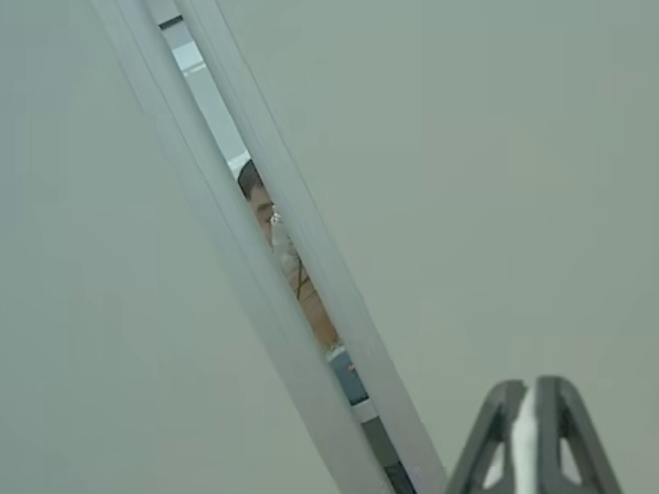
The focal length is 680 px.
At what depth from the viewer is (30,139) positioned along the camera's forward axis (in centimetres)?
66.0

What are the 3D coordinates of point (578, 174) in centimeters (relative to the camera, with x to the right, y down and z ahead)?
(19.9, -6.2, 53.5)

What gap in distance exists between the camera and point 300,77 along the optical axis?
24.28 inches

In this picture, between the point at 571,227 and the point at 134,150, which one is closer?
the point at 571,227

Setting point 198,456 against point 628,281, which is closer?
point 628,281

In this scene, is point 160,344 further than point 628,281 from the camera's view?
Yes

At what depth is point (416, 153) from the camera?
58.0cm

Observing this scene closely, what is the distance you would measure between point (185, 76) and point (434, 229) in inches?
9.73

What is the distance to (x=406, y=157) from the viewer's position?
0.583 m

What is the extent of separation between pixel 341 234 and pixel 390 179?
0.061m

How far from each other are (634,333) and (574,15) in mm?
263

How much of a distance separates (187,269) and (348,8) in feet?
0.838

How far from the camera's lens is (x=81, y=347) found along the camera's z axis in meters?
0.637

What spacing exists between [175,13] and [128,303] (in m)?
0.248

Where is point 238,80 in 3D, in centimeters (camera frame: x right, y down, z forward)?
(-7.0, -13.7, 62.6)

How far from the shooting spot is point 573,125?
1.770 ft

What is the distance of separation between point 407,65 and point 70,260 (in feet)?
1.078

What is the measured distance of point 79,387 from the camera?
2.081 ft

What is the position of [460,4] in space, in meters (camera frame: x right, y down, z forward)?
(0.108, -0.199, 0.578)

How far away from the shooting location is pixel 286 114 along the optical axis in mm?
617

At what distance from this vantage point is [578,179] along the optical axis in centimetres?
53.5
